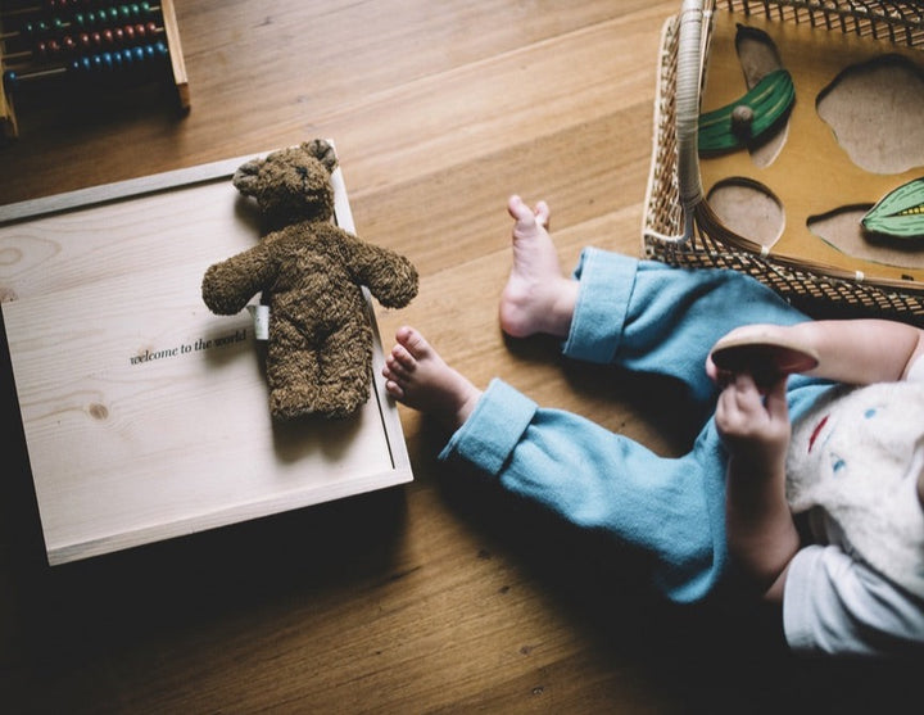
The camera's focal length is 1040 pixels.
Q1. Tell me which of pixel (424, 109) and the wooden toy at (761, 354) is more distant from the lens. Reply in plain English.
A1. The farther one is pixel (424, 109).

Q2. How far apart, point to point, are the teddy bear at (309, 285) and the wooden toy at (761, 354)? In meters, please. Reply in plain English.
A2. Roughly 0.372 meters in a straight line.

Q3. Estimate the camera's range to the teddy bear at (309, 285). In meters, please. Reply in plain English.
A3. Depth: 0.865 meters.

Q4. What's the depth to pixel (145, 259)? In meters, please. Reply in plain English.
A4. It's about 0.922 meters away.

